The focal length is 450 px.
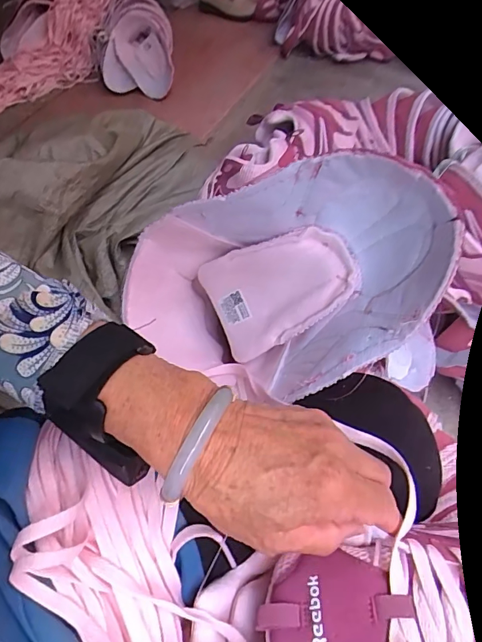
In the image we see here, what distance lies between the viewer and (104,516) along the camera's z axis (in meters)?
0.264

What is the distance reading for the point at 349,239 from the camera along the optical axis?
0.920 feet

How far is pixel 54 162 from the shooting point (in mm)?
682

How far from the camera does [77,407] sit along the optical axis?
0.220m

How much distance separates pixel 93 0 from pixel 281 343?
1562mm

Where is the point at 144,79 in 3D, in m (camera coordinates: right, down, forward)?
(-0.285, -0.713, 1.315)

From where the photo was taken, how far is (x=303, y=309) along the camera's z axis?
1.024 ft

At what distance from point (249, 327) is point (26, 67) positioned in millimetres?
1422

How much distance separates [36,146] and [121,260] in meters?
0.266

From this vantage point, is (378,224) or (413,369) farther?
(413,369)

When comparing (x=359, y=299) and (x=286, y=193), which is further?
(x=359, y=299)

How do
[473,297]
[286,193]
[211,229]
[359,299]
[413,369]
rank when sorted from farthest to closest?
[413,369], [473,297], [211,229], [359,299], [286,193]

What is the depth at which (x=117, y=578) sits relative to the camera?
0.250m

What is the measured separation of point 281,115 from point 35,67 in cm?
107.5

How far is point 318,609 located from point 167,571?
9.2 cm

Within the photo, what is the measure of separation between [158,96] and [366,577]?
1.362 m

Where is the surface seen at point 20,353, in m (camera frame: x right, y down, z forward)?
(-0.107, 0.016, 0.216)

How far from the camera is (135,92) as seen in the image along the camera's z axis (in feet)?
4.293

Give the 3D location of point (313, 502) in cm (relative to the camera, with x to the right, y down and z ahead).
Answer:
(3.3, 8.2, 20.2)

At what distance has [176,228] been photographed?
0.324 metres

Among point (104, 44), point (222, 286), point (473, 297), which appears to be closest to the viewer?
point (222, 286)

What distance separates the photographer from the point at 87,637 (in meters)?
0.236

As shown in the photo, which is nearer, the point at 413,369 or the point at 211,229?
the point at 211,229
